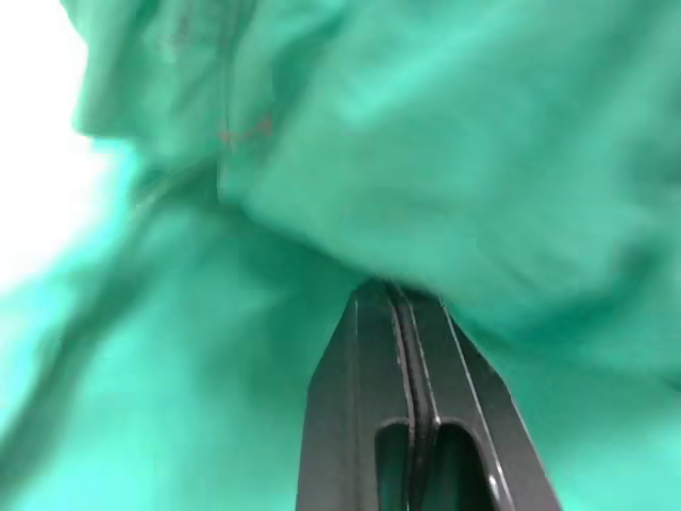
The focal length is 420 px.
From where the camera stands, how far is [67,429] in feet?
0.327

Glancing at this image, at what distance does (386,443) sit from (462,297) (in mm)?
30

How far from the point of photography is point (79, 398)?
0.104 metres

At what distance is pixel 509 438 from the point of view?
0.189 ft

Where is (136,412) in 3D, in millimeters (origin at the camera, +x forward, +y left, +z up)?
(101, 50, -38)

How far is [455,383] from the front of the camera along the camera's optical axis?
6.2cm

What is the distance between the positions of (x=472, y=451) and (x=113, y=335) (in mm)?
97

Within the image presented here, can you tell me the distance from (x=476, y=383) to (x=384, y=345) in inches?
0.59

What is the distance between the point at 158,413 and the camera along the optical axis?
10.0cm

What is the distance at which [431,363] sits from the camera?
6.5 centimetres

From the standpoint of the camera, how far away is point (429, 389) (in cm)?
6.1

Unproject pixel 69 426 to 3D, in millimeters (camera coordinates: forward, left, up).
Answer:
(100, 66, -42)

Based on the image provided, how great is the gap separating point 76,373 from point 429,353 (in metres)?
0.093

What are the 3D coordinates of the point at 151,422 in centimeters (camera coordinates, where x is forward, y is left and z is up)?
(9.9, 4.5, -4.0)

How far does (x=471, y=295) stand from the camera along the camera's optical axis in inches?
2.98

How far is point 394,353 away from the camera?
0.217 feet
